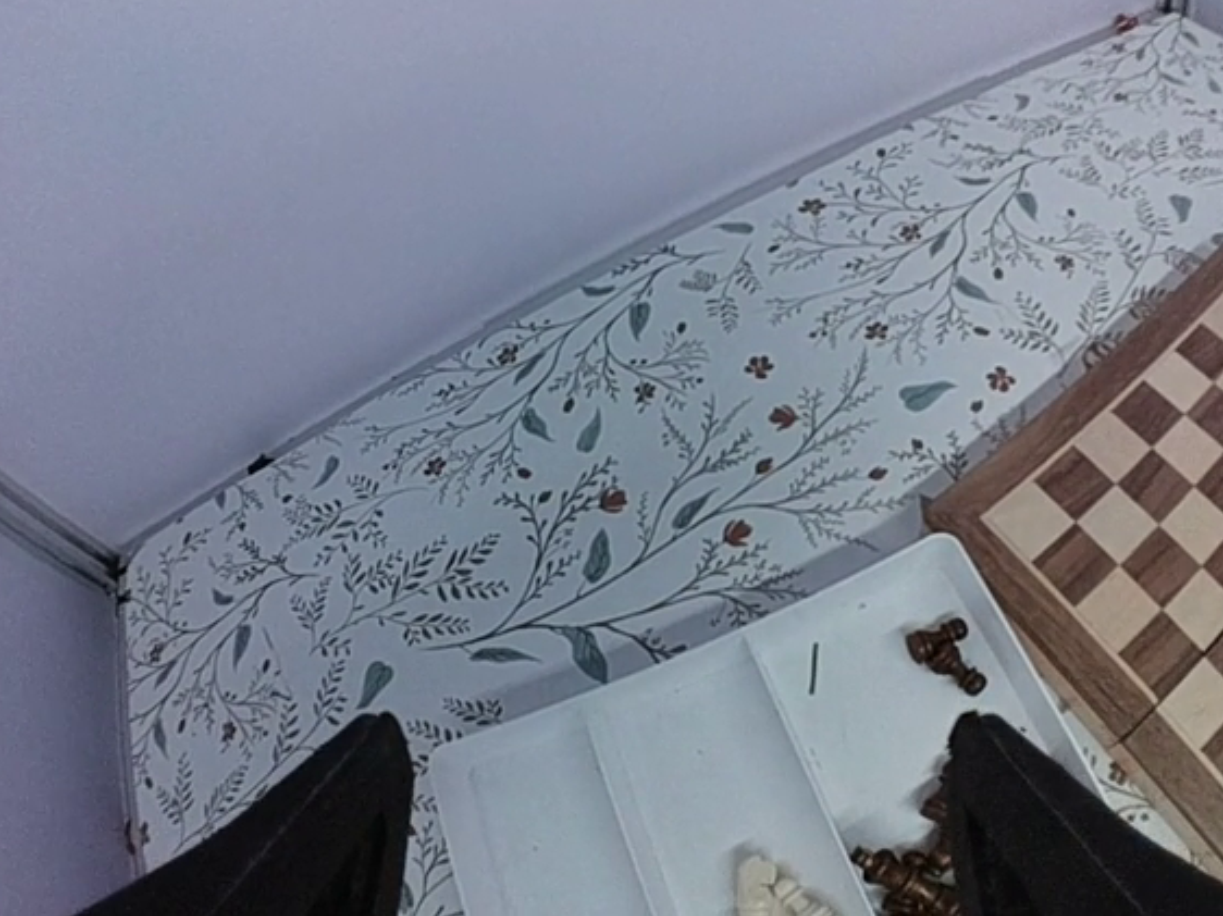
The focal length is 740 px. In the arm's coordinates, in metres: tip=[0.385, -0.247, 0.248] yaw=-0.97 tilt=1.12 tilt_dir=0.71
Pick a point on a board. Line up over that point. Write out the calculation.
Board: at (1171, 527)
Spot straight below the gripper: (802, 838)
Gap right in the picture ≈ 0.189 m
Gap up in the picture ≈ 0.111 m
Picture right, in the arm's axes = (cos(yaw), sin(yaw)) = (cos(-0.97), sin(-0.97)) = (0.565, -0.825)
Picture up, in the arm's axes = (-sin(yaw), cos(yaw)) = (0.825, 0.565)
Move = gap right · picture right + gap up · picture up = 0.189 · (0.565, -0.825) + 0.111 · (0.825, 0.565) = (0.198, -0.093) m
New position = tip + move = (0.385, -0.247) + (0.198, -0.093) = (0.583, -0.340) m
Distance to move = √(0.198² + (-0.093)²) = 0.219 m
Lined up before moving (within 0.02 m)? 0.219 ≥ 0.02, so no
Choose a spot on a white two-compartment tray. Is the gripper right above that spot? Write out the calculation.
White two-compartment tray: at (621, 799)
Spot straight below the gripper: (802, 838)
Gap right in the picture ≈ -0.081 m
Gap up in the picture ≈ 0.020 m
Picture right, in the arm's axes = (cos(yaw), sin(yaw)) = (cos(-0.97), sin(-0.97)) = (0.565, -0.825)
Picture up, in the arm's axes = (-sin(yaw), cos(yaw)) = (0.825, 0.565)
Move = gap right · picture right + gap up · picture up = -0.081 · (0.565, -0.825) + 0.020 · (0.825, 0.565) = (-0.029, 0.078) m
New position = tip + move = (0.385, -0.247) + (-0.029, 0.078) = (0.356, -0.169) m
Distance to move = √((-0.029)² + 0.078²) = 0.083 m
Lined up (within 0.02 m)? 0.083 ≥ 0.02, so no
